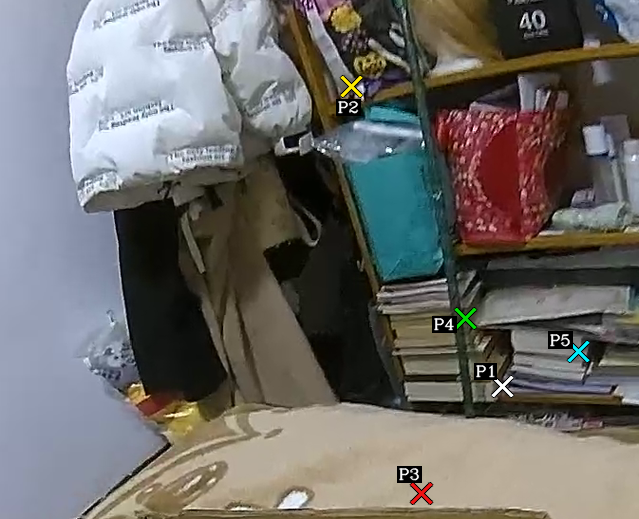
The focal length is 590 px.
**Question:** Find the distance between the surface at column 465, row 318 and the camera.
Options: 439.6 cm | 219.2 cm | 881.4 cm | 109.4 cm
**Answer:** 109.4 cm

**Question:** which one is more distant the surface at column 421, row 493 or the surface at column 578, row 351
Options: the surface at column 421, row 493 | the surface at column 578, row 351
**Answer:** the surface at column 578, row 351

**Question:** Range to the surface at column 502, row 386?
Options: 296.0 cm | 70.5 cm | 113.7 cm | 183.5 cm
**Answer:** 113.7 cm

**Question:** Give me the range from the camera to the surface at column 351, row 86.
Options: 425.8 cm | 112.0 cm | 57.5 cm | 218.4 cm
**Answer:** 112.0 cm

